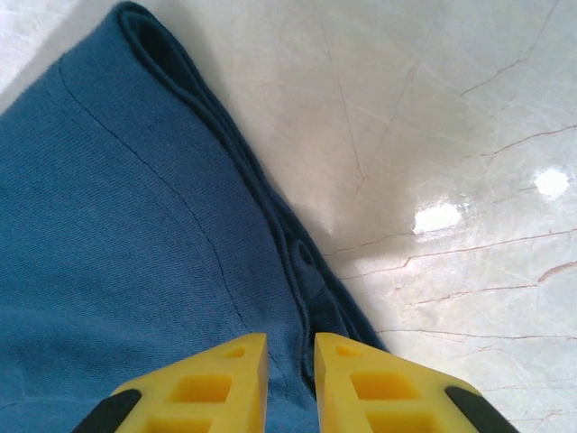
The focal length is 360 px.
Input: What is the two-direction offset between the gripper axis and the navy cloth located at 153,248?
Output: Aligning the claw with the navy cloth located at 153,248 in the gripper frame takes 1.5 inches to the left and 0.8 inches up.
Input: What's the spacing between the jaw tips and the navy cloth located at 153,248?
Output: Measured at the fingertips, my distance to the navy cloth located at 153,248 is 1.9 inches.
